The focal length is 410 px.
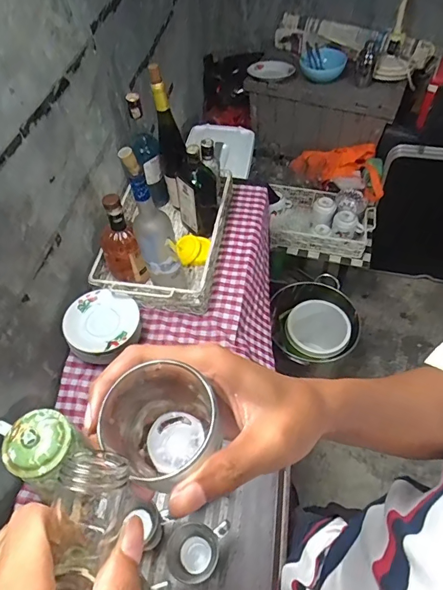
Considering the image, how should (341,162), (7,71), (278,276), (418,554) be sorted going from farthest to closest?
(278,276) → (341,162) → (7,71) → (418,554)

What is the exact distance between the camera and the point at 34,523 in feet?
0.51

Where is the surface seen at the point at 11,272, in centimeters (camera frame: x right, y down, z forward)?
(-34.5, -3.7, 67.4)

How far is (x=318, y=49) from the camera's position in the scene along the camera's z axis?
5.161 ft

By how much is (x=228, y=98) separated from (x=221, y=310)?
48.91 inches

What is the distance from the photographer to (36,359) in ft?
2.55

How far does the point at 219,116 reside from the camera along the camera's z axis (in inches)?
72.41

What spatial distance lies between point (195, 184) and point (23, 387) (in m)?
0.54

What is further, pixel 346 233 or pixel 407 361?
pixel 407 361

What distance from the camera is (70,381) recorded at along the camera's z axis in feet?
2.78

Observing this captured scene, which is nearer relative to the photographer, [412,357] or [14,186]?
[14,186]

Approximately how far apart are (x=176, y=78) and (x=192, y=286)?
36.30 inches

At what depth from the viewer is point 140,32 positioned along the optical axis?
1.04m

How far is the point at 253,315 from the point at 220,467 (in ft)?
2.58

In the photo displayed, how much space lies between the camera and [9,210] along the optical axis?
654 mm

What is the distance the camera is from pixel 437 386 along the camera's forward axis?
361 millimetres

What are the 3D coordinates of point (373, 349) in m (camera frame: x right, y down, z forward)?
(0.632, 0.226, 1.701)

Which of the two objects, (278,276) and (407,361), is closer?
(407,361)

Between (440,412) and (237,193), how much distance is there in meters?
0.89

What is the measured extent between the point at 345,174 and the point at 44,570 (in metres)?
1.66

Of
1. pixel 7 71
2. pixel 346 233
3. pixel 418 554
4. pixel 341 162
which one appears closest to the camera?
pixel 418 554

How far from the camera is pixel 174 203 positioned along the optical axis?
1084 mm

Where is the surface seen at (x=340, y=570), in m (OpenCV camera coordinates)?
(0.104, 0.241, 0.358)
